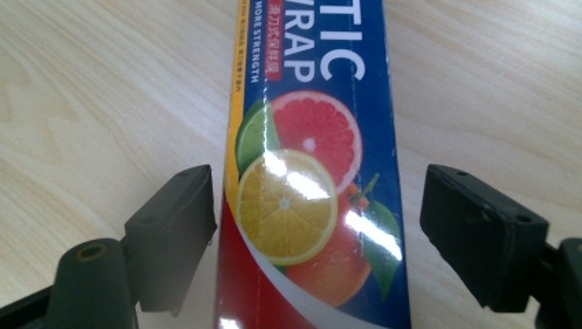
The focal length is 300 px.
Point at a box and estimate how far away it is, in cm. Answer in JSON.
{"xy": [312, 259], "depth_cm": 7.8}
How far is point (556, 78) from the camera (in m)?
0.14
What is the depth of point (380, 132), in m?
0.09
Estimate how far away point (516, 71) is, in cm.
14.5
